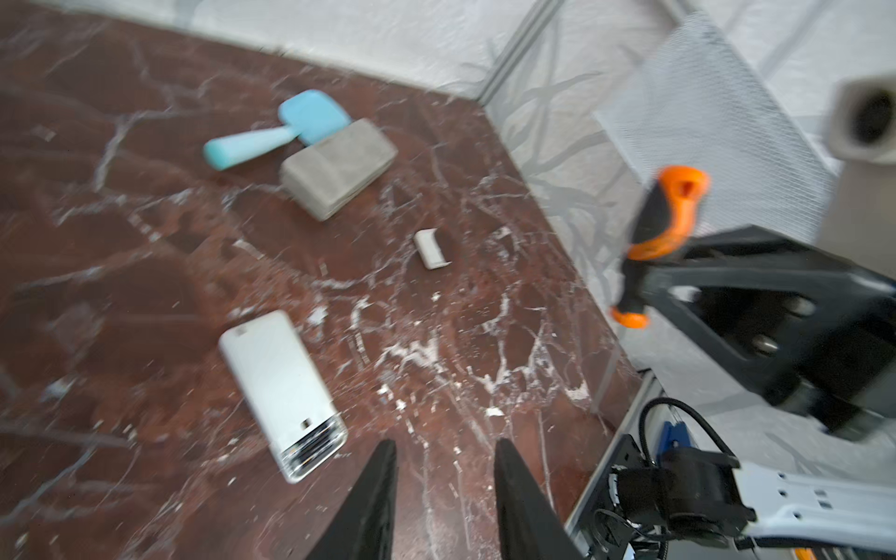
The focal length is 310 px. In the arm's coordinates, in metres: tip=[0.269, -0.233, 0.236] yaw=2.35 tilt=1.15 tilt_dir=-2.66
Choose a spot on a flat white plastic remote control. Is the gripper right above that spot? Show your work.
Flat white plastic remote control: at (276, 378)
Spot straight below the gripper: (283, 490)
Error right in the image ~ -0.029 m
Error up in the image ~ 0.076 m
Image right, in the arm's axes = (cos(yaw), sin(yaw)) = (cos(2.35), sin(2.35)) = (-0.703, 0.711)
Image up, in the arm's axes = (-sin(yaw), cos(yaw)) = (-0.711, -0.703)
Move = error right * image right + error up * image up = -0.029 * (-0.703, 0.711) + 0.076 * (-0.711, -0.703) = (-0.034, -0.074) m
Target = tip + move = (0.269, -0.233) + (-0.034, -0.074) = (0.235, -0.307) m
Distance to move = sqrt((-0.034)**2 + (-0.074)**2) = 0.081 m
Lined up (within 0.02 m)? 0.081 >= 0.02, so no
